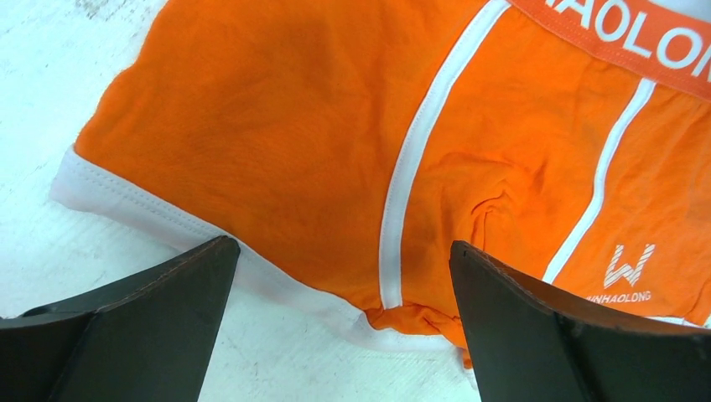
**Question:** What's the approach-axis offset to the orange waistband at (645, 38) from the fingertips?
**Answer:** 3.6 in

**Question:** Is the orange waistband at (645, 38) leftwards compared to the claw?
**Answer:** no

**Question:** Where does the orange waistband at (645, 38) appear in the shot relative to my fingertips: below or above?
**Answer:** above

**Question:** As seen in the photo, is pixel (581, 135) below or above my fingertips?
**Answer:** above

